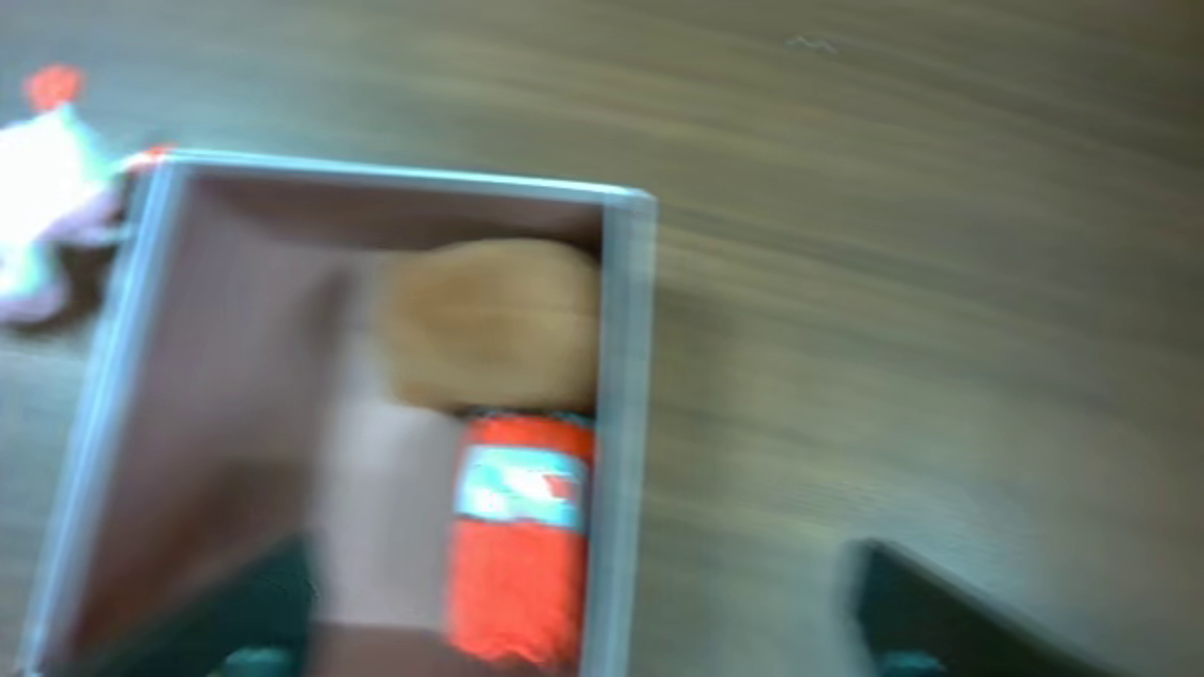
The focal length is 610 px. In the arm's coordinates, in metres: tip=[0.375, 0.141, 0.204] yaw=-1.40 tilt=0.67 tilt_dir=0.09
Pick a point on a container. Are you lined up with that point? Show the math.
Container: at (249, 442)
Going straight down, the gripper lands at: (572, 514)
Offset right in the picture ≈ -0.159 m
Offset up in the picture ≈ 0.030 m
Picture right, in the arm's axes = (cos(yaw), sin(yaw)) = (cos(-1.40), sin(-1.40)) = (0.170, -0.985)
Picture up, in the arm's axes = (-sin(yaw), cos(yaw)) = (0.985, 0.170)
Move = offset right × picture right + offset up × picture up = -0.159 × (0.170, -0.985) + 0.030 × (0.985, 0.170) = (0.003, 0.162) m
New position = tip + move = (0.375, 0.141) + (0.003, 0.162) = (0.378, 0.303) m
Distance to move = √(0.003² + 0.162²) = 0.162 m
Lined up (within 0.02 m)? 0.162 ≥ 0.02, so no
